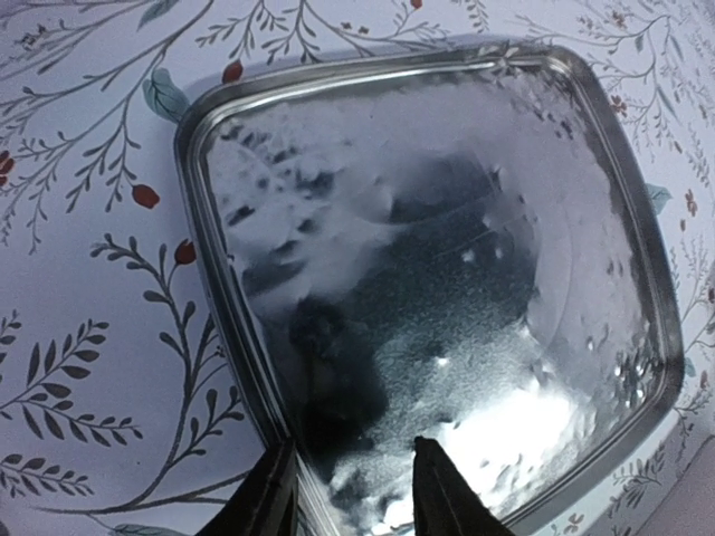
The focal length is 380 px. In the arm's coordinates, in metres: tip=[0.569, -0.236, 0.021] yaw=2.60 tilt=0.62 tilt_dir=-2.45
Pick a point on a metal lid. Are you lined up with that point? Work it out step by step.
Metal lid: at (448, 278)
Going straight down, the gripper lands at: (343, 437)
Offset right in the picture ≈ 0.036 m
Offset up in the picture ≈ 0.049 m
Picture right, in the arm's axes = (cos(yaw), sin(yaw)) = (cos(2.60), sin(2.60)) = (-0.857, 0.516)
Picture up, in the arm's axes = (-sin(yaw), cos(yaw)) = (-0.516, -0.857)
Move = offset right * picture right + offset up * picture up = 0.036 * (-0.857, 0.516) + 0.049 * (-0.516, -0.857) = (-0.056, -0.023) m
New position = tip + move = (0.569, -0.236) + (-0.056, -0.023) = (0.513, -0.259) m
Distance to move = sqrt((-0.056)^2 + (-0.023)^2) = 0.061 m
Lined up (within 0.02 m)? 0.061 >= 0.02, so no
